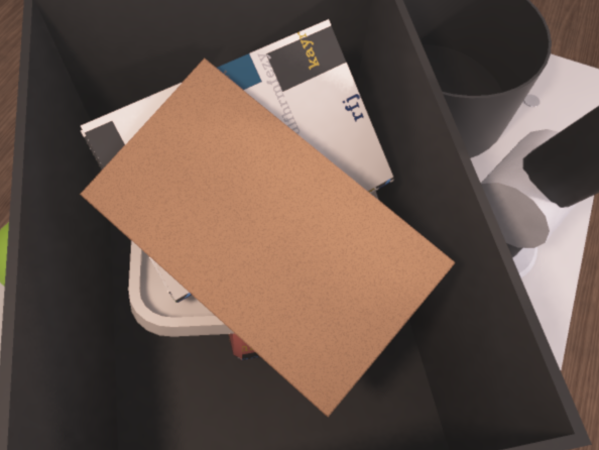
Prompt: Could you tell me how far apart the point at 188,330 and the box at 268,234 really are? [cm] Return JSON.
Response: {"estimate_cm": 10.8}

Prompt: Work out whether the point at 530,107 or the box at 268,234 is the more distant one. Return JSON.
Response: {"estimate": "point at 530,107"}

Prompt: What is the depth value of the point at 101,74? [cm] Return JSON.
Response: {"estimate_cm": 50.6}

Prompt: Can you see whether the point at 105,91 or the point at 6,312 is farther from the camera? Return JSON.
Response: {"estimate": "point at 105,91"}

